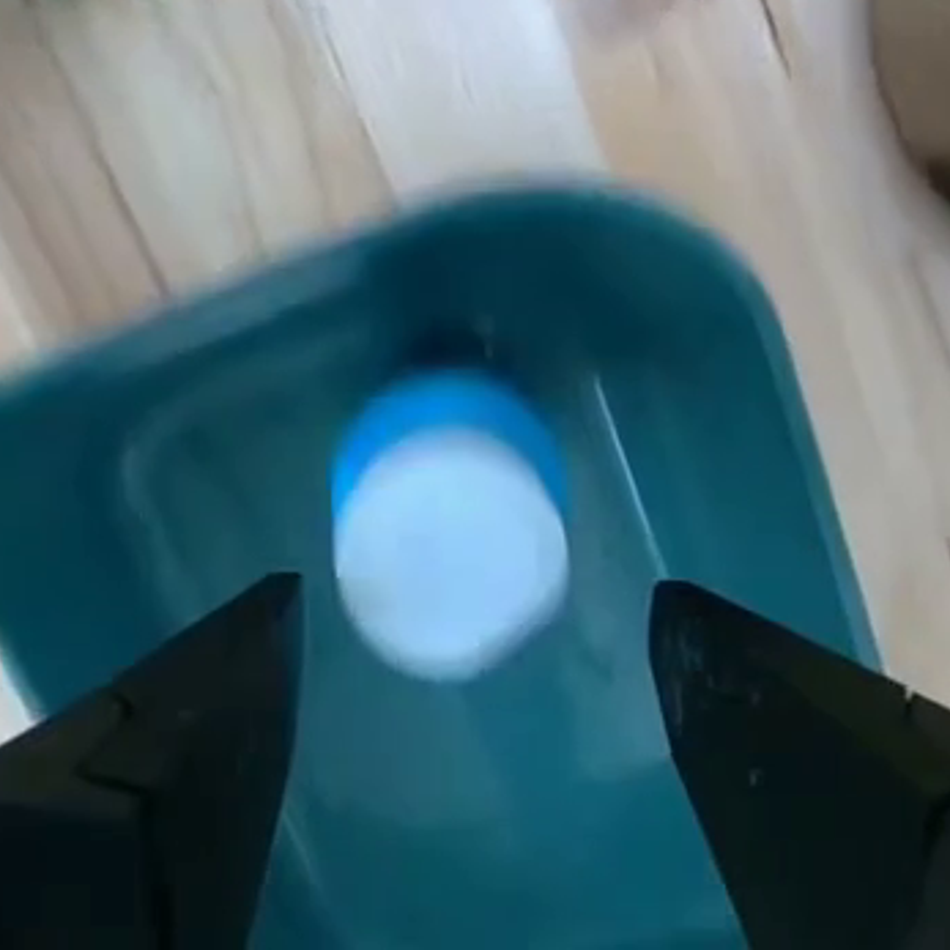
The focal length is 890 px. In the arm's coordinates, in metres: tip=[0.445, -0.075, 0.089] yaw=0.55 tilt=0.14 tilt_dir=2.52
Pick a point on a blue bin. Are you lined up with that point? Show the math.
Blue bin: at (69, 513)
Spot straight below the gripper: (487, 611)
Offset right in the image ≈ -0.087 m
Offset up in the image ≈ -0.011 m, after correcting for the viewing angle (in raw pixels, the point is above the landing spot)
Image right, in the arm's axes = (cos(yaw), sin(yaw)) = (cos(0.55), sin(0.55)) = (0.853, 0.523)
Image up, in the arm's axes = (-sin(yaw), cos(yaw)) = (-0.523, 0.853)
Move = offset right × image right + offset up × image up = -0.087 × (0.853, 0.523) + (-0.011) × (-0.523, 0.853) = (-0.068, -0.055) m
Goal = tip + move = (0.445, -0.075) + (-0.068, -0.055) = (0.377, -0.130) m
Distance to move = √((-0.068)² + (-0.055)²) = 0.087 m
Lined up (within 0.02 m)? 0.087 ≥ 0.02, so no
